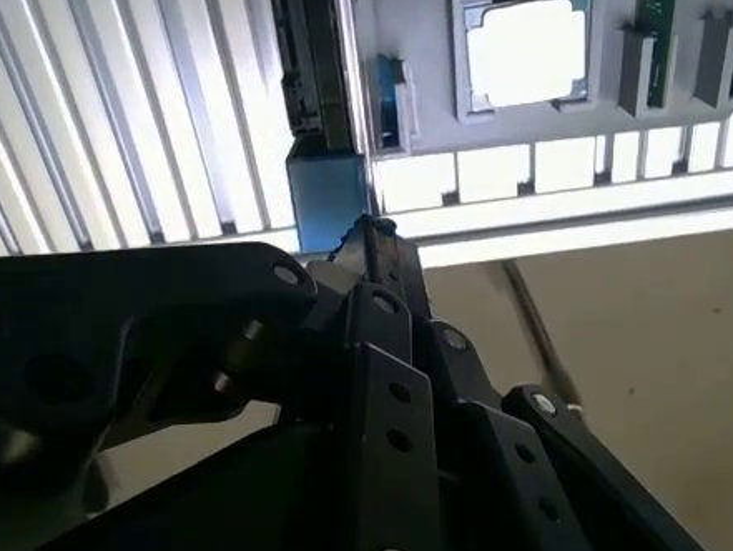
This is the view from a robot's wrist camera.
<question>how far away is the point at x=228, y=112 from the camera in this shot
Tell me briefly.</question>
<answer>12.8 inches from the camera.</answer>
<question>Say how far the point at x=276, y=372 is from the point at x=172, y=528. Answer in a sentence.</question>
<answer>I'd say 1.7 inches.</answer>
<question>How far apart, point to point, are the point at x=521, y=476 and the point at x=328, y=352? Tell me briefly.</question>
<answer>Just about 1.5 inches.</answer>
